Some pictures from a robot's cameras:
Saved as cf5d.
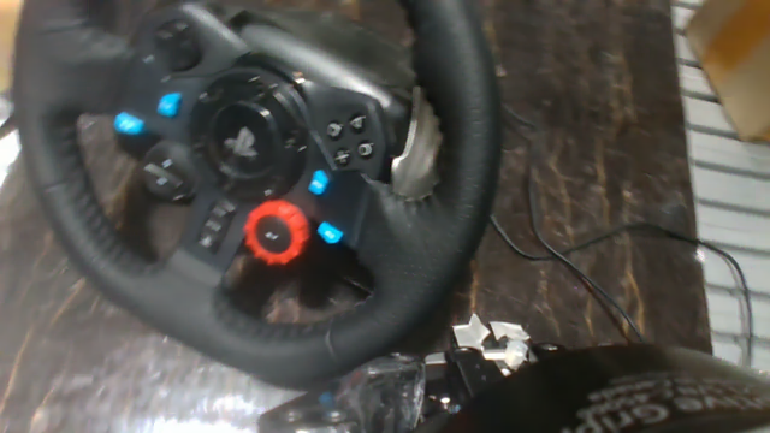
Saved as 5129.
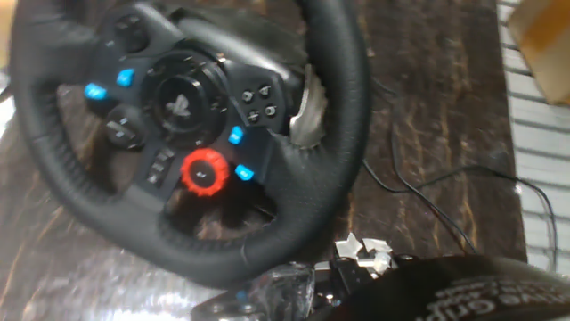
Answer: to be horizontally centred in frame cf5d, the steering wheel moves right.
